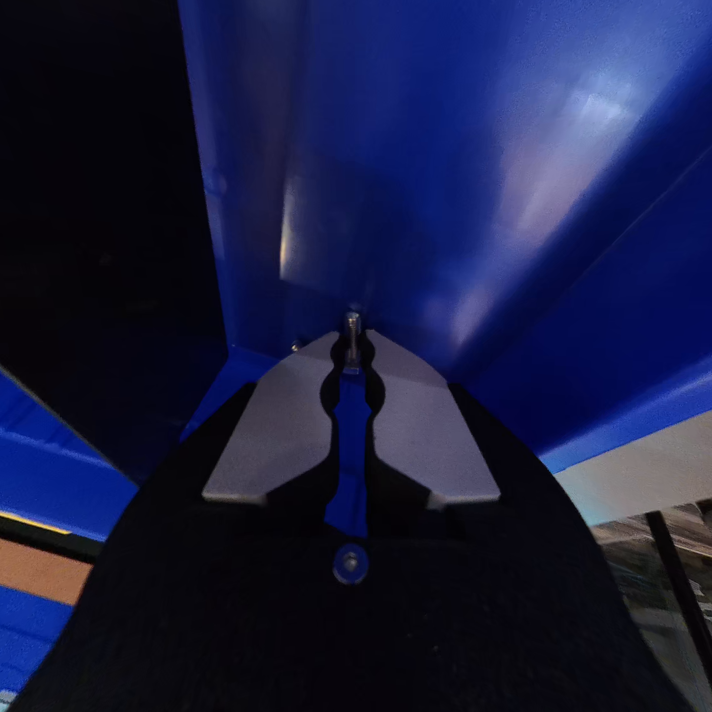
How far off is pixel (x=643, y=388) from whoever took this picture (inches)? Somewhere near 2.8 in.
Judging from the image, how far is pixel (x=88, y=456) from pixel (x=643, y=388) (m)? Approximately 0.199 m.
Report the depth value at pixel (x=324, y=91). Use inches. Estimated at 3.1 in.
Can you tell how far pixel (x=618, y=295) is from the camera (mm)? 84 mm from the camera.
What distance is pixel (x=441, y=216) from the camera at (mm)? Estimated at 96 mm.
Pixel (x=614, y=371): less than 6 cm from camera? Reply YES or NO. NO.
